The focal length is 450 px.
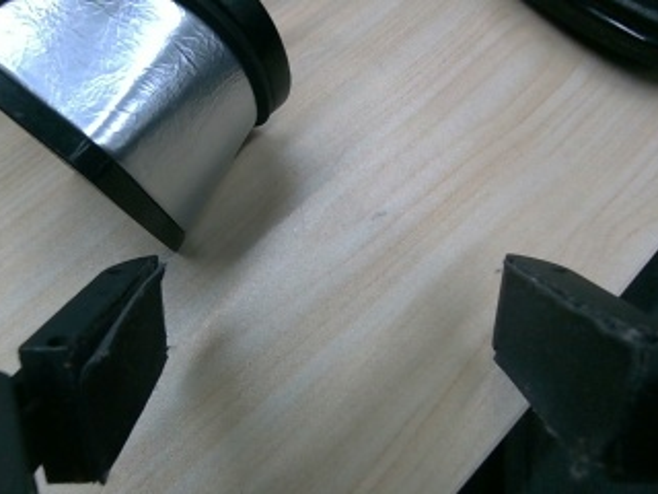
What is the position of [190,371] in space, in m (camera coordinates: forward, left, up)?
(0.112, 0.036, -0.032)

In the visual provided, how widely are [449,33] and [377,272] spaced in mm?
91

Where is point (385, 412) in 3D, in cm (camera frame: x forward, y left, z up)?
(10.9, -1.3, -4.0)

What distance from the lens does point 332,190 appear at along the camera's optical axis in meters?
0.132

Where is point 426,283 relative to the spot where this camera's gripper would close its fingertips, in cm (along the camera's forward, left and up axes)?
(0.7, -2.5, -0.2)

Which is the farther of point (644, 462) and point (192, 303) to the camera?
point (192, 303)

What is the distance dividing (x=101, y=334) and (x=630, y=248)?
0.131 m

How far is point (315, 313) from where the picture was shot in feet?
0.386

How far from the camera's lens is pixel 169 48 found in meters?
0.092

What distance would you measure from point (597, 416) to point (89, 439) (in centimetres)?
7.3

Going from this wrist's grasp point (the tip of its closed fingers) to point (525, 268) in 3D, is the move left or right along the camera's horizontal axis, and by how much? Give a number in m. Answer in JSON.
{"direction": "right", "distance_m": 0.035}

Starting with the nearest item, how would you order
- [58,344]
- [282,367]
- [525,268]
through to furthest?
[58,344] < [525,268] < [282,367]

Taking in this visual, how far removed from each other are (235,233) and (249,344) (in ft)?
0.106

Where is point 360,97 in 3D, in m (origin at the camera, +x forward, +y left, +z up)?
(0.145, -0.010, 0.048)

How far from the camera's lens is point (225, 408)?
0.108m

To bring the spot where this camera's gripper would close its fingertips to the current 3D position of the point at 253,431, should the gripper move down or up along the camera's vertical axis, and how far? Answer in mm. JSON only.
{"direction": "down", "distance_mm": 37}

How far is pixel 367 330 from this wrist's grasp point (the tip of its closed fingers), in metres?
0.017

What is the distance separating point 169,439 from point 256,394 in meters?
0.023

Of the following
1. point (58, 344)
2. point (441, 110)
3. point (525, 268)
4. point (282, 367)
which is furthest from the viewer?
point (441, 110)

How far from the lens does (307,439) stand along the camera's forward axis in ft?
0.349

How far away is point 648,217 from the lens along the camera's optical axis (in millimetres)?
129

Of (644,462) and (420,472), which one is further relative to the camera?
(420,472)

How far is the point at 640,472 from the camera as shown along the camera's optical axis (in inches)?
2.53

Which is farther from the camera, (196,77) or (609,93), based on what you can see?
(609,93)

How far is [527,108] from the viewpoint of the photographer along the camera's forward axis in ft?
0.472

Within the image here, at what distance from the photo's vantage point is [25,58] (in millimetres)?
85
